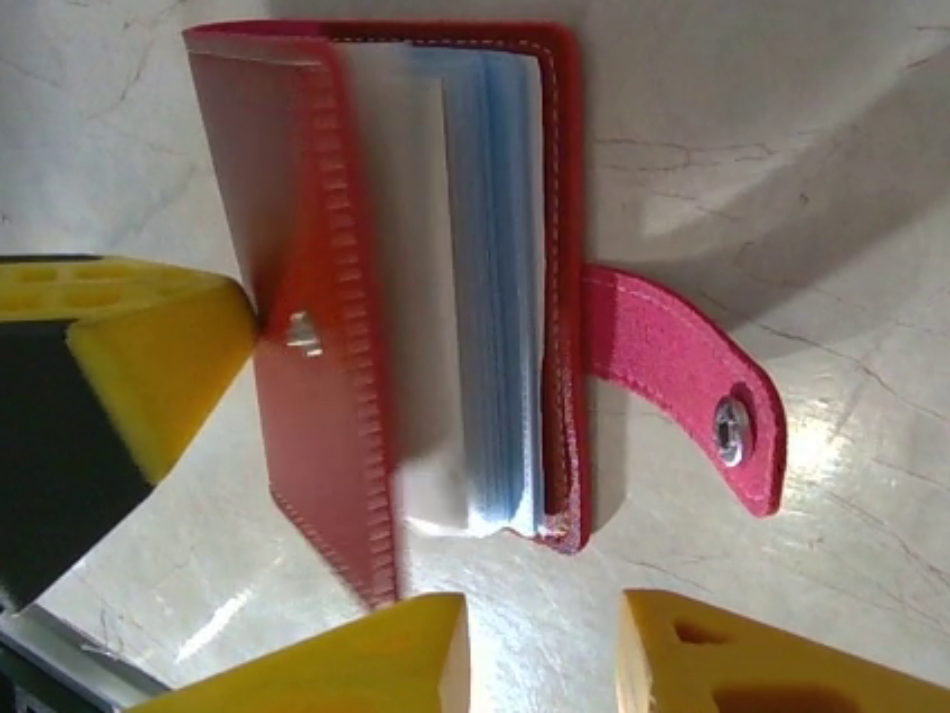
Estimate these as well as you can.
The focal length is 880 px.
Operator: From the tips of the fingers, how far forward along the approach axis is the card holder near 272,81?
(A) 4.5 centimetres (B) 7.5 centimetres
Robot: B
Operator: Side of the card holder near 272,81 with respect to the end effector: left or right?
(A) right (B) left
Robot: B
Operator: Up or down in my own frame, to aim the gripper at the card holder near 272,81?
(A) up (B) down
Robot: A
